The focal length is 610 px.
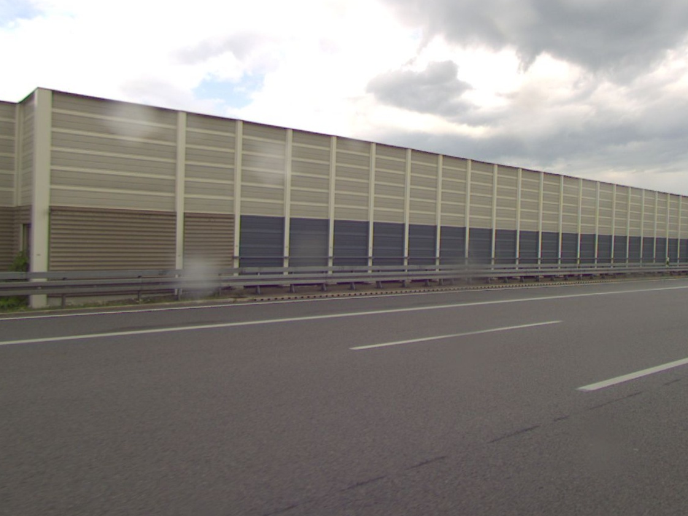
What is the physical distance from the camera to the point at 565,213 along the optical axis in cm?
3305

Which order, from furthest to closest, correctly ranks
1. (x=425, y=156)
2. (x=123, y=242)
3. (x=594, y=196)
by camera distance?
(x=594, y=196)
(x=425, y=156)
(x=123, y=242)

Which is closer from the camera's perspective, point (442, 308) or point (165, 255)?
point (442, 308)

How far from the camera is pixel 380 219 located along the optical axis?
79.4 feet

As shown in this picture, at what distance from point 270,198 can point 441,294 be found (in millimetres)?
6597

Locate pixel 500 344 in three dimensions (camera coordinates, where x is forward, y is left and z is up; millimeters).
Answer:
(9690, -2480, -1317)

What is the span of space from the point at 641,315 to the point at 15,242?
17.0 meters

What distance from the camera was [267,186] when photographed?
20.7 m

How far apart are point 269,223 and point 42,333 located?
35.5 ft

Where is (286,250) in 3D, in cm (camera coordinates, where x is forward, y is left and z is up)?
(2122, 199, 28)

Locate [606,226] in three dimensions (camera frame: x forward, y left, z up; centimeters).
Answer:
(3599, -1546, 182)

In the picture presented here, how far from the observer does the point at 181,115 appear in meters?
18.6

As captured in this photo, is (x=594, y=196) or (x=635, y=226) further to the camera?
(x=635, y=226)

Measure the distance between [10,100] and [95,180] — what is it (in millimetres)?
3844

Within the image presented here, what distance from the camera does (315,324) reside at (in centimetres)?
1236

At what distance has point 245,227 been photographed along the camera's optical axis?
66.4 ft

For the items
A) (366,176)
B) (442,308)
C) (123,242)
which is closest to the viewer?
(442,308)

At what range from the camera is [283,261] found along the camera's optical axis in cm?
2126

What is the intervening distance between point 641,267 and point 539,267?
1085cm

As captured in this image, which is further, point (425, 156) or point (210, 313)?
point (425, 156)

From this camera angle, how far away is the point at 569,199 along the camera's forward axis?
33.3 metres

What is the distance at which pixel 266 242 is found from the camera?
2080 cm

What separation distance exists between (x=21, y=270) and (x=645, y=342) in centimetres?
1585
